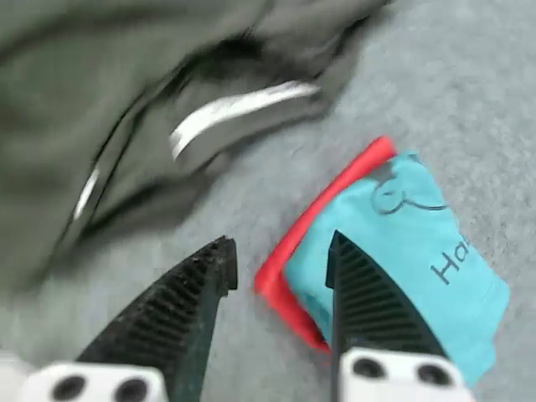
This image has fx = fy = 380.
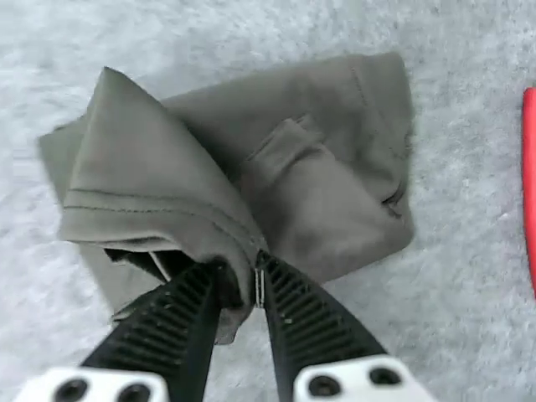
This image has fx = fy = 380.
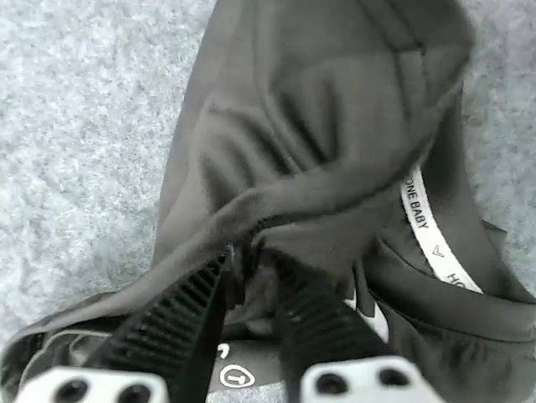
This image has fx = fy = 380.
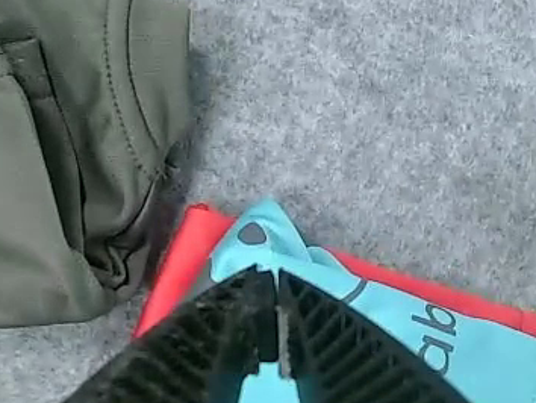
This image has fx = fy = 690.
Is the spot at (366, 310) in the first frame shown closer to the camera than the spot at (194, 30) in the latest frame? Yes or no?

Yes.

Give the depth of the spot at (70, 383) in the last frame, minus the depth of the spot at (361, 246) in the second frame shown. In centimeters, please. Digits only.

4.1

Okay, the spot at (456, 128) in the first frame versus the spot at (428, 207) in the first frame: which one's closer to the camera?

spot at (428, 207) in the first frame

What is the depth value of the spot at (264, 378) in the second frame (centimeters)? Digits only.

24.5

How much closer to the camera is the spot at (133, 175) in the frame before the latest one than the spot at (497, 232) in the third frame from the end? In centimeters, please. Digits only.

6.8

